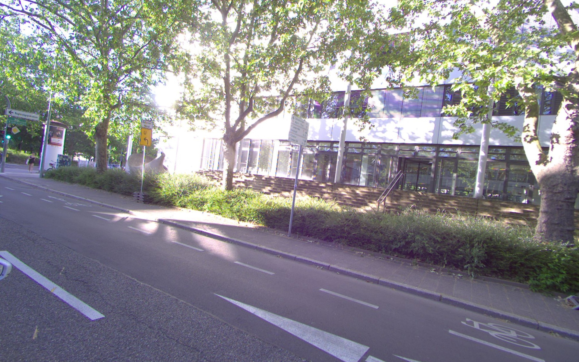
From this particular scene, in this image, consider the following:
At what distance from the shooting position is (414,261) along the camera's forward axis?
24.6 ft

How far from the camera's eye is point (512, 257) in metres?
6.49

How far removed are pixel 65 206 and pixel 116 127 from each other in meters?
10.2

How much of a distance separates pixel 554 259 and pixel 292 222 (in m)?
6.29

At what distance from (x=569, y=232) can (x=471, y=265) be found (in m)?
2.14

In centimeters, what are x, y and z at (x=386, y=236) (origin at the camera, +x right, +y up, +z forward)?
(262, -126, 817)

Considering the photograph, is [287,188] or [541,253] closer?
[541,253]

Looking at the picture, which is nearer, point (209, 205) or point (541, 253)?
point (541, 253)

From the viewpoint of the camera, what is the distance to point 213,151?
32130 mm

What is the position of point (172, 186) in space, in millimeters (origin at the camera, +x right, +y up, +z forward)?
(-5033, 94, 12634)

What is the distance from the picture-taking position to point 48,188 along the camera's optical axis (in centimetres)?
1487

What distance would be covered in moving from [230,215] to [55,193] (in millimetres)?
9288

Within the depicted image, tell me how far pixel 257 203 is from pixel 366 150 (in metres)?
14.1

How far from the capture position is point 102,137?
17.0 m

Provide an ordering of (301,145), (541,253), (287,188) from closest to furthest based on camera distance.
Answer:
(541,253), (301,145), (287,188)

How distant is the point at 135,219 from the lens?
957cm

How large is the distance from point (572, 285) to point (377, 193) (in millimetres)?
10390

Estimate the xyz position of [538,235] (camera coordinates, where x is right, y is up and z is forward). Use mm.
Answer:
(5782, -1045, 6940)

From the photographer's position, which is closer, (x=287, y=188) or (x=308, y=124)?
(x=308, y=124)

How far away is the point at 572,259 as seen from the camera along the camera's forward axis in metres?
6.06

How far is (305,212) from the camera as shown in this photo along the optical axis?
9741mm

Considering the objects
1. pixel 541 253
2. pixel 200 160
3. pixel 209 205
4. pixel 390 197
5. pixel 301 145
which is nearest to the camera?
pixel 541 253

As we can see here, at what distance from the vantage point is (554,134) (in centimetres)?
686
